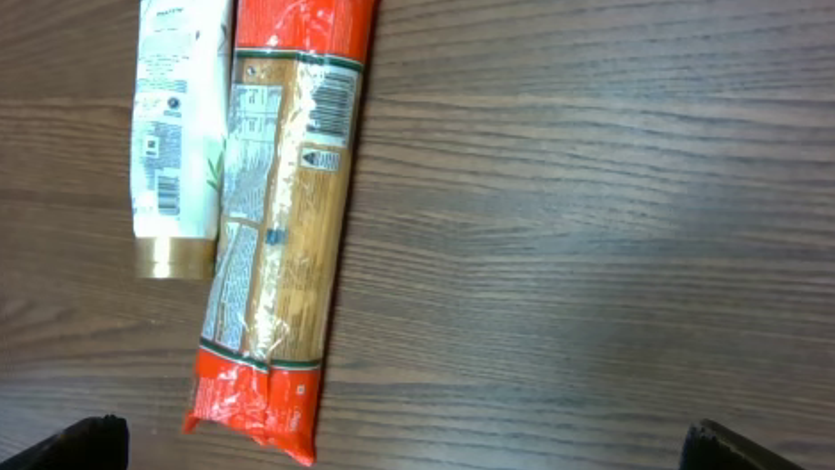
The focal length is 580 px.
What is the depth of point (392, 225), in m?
0.350
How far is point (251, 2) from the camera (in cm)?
33.2
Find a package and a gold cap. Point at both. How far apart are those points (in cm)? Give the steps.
Package: at (305, 16), depth ~ 32.3 cm
Gold cap: at (171, 259), depth ~ 35.4 cm
Gap across the image ~ 16.2 cm
Depth gap = 35.4 - 32.3 = 3.1 cm
Straight-line distance = sqrt(gap across the image**2 + depth gap**2) = sqrt(16.2**2 + 3.1**2) = 16.5 cm
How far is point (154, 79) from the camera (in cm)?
36.0
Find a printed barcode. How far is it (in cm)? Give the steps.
Location: (328, 120)
Opposite edges: (326, 137), (336, 73)
Size in the image = sqrt((336 - 326)**2 + (137 - 73)**2) = 65 px
Real size ~ 3.6 cm
Depth = focal length * real size / size in the image = 580 * 3.6 / 65 = 32.1 cm
